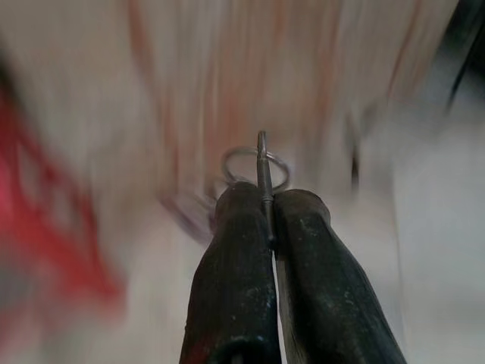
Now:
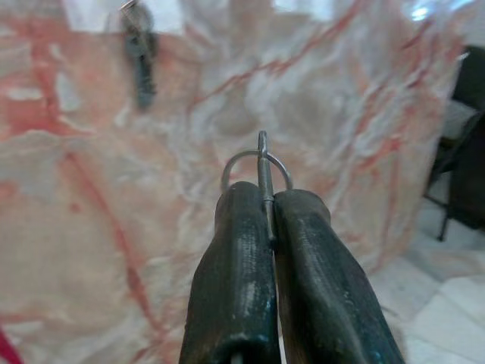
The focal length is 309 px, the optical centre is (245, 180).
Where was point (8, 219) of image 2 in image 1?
out of view
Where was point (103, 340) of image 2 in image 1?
[116, 101]
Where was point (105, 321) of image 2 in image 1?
[116, 80]
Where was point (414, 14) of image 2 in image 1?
out of view
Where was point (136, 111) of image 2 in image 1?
out of view
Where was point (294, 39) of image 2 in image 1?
out of view
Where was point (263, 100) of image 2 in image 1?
out of view
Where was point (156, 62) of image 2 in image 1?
out of view
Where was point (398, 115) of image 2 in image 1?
out of view
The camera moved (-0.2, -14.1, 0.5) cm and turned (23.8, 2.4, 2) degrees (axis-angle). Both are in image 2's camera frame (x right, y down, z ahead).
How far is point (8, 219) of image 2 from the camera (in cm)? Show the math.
Same point in image 1: out of view, so can't triangulate
Depth by eye ≈ 29.7 cm
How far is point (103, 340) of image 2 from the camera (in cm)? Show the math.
Same point in image 1: (116, 101)
Lens distortion: small
Without the rotation = (116, 101) rotated by (-23.8, -2.4, -2) degrees = (102, 236)
Parallax in y = 236 − 340 = -104 px
Pixels from centre = 236 − 180 = 56 px
Depth = (focal length × move down − pixels from centre × move ahead) / parallax = (309 × (-14.1) − 56 × 0.5) / (-104) = (-4356.9 − 28) / (-104) = -4384.9 / (-104) = 42.2 cm
